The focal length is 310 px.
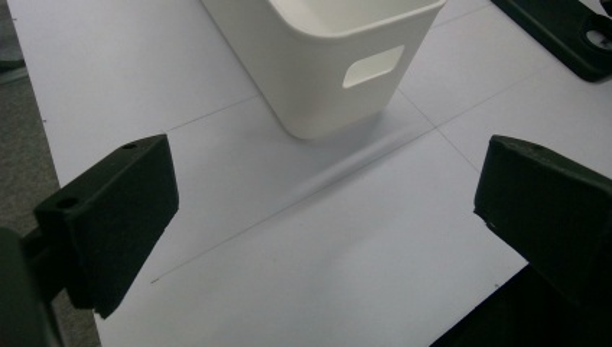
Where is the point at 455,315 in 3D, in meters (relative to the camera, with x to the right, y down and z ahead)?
(0.084, 0.080, 0.176)

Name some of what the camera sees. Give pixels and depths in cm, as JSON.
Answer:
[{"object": "bin", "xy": [325, 58], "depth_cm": 15.2}]

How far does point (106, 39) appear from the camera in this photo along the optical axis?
0.261 meters

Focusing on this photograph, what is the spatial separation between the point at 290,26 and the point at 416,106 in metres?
0.147

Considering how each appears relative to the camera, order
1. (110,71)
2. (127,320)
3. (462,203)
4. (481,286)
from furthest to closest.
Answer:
(110,71)
(462,203)
(481,286)
(127,320)

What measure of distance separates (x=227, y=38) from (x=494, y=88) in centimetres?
23.3

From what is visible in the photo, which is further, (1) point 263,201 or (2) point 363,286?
(1) point 263,201

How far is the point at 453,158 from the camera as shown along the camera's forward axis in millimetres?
230

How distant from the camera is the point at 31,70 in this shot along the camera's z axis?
23.7 centimetres

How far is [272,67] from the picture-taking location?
191 mm

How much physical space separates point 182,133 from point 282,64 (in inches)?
3.71

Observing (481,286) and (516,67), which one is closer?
(481,286)

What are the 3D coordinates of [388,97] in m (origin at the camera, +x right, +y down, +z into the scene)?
(0.060, -0.055, 0.225)

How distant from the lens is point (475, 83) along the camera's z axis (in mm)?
270

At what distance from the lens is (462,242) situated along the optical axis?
19.8 cm

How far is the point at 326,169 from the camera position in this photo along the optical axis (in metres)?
0.216

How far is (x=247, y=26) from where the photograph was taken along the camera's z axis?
0.199 m

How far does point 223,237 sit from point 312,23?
20.8 centimetres
